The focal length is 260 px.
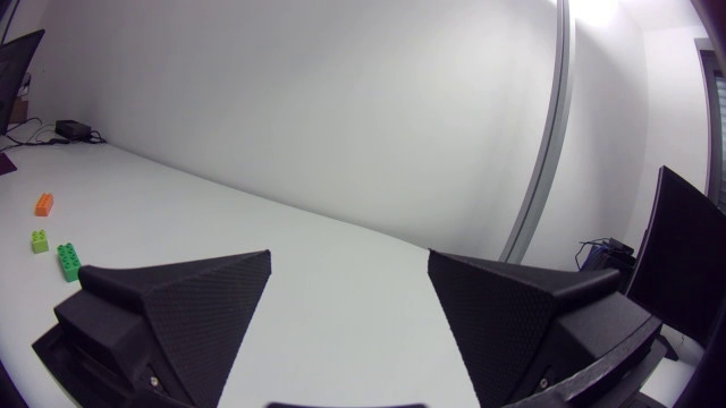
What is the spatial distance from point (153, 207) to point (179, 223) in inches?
3.65

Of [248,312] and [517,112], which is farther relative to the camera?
[517,112]

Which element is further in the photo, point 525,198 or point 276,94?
point 276,94

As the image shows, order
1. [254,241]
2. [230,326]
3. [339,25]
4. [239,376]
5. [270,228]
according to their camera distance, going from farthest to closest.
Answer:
[339,25] → [270,228] → [254,241] → [239,376] → [230,326]

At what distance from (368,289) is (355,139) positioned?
45.5 cm

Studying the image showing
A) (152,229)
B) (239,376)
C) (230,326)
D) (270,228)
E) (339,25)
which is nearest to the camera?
(230,326)

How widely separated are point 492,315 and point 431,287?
505 mm

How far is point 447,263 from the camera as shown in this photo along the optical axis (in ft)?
0.313

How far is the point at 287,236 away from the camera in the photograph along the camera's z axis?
566mm

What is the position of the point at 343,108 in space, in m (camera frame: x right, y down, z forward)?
(-0.031, -0.243, 0.736)

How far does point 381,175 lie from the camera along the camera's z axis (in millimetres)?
786

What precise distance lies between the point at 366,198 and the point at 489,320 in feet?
2.415

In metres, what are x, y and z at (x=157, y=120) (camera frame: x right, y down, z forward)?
(-0.706, -0.252, 0.706)

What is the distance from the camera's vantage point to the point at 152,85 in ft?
2.209

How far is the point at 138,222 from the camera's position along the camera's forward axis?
1.195 feet

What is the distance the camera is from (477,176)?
80.2 centimetres

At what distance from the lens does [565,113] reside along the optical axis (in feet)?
1.675

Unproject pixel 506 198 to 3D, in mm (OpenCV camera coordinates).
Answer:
(558, 30, 826)

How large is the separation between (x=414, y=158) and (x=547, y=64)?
0.710 metres

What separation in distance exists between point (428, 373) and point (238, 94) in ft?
2.728

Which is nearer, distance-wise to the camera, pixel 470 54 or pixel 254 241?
pixel 254 241

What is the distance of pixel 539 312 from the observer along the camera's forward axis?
1.73 inches

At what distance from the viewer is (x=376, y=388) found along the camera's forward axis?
0.229 m
